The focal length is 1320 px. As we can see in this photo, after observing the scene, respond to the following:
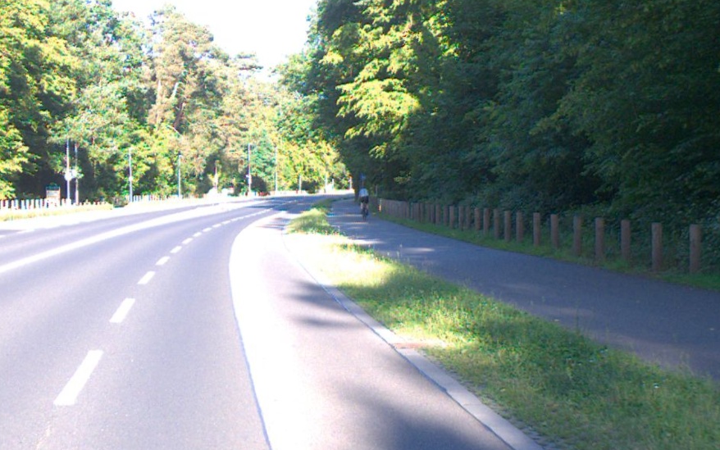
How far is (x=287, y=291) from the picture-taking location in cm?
2068

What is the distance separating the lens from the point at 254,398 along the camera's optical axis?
9900mm

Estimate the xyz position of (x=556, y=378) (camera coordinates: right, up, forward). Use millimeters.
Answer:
(1589, -1187, 11042)

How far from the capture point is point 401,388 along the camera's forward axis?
35.3 feet

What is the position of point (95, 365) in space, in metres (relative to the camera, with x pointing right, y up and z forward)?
(-2.33, -1.18, 11.57)

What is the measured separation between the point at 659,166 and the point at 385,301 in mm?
8765

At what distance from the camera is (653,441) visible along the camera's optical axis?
8337 millimetres

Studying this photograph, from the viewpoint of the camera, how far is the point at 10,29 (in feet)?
254

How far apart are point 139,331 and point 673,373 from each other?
612 centimetres

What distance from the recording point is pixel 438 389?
35.5 feet

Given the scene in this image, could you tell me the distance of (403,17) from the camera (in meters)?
77.6

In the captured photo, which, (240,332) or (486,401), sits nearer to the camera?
(486,401)

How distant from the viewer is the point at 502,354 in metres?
12.5

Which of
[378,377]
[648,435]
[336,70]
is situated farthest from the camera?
[336,70]

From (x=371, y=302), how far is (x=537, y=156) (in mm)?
16128

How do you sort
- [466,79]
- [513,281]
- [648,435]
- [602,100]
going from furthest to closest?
[466,79], [602,100], [513,281], [648,435]

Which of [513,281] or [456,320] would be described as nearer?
[456,320]

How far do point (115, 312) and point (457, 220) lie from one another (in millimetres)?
30765

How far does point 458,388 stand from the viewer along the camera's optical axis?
1086 cm

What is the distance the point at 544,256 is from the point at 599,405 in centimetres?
1996

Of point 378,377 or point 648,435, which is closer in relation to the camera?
point 648,435

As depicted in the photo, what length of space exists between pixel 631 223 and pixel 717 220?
1810 millimetres

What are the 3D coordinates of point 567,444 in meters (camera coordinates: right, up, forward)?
(1.30, -1.31, 8.53)
